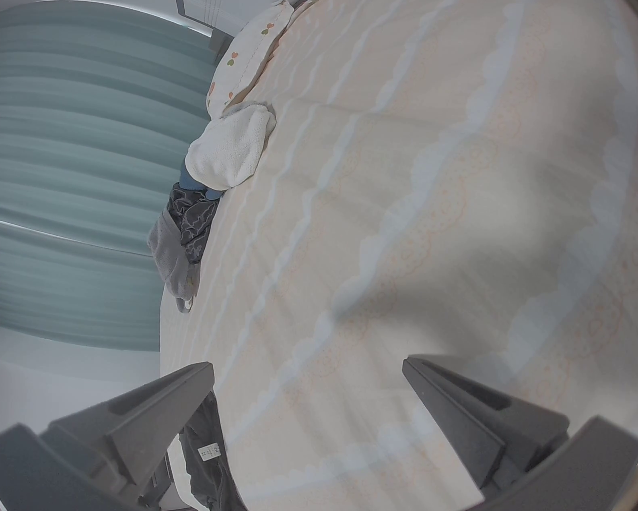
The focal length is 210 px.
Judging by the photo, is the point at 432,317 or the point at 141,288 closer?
the point at 432,317

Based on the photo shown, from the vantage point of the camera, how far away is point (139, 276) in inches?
59.58

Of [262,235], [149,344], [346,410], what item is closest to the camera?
[346,410]

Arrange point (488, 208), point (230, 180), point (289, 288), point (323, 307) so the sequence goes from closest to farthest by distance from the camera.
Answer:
point (488, 208) < point (323, 307) < point (289, 288) < point (230, 180)

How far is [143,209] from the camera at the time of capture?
1.243 meters

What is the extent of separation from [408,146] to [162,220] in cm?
51.7

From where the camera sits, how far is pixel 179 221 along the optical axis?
0.428 m

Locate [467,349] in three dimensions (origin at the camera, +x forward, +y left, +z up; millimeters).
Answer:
(72, -62, -38)

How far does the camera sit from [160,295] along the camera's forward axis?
1.738 meters

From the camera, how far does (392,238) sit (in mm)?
108

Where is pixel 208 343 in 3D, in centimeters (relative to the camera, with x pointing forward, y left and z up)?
(30.7, 18.4, -14.9)

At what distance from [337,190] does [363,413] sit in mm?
141

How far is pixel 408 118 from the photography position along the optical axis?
10.9 cm

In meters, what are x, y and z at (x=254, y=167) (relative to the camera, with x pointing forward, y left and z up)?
(0.284, 0.093, 0.129)

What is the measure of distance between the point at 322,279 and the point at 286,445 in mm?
143

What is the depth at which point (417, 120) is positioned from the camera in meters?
0.104

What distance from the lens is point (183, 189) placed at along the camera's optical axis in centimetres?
38.9

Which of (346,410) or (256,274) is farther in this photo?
(256,274)

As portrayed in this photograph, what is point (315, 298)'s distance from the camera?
143 millimetres

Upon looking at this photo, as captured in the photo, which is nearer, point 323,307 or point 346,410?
point 346,410

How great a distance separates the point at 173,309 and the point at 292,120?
2.715ft

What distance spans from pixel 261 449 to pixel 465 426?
0.205 metres

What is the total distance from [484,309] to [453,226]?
38 mm
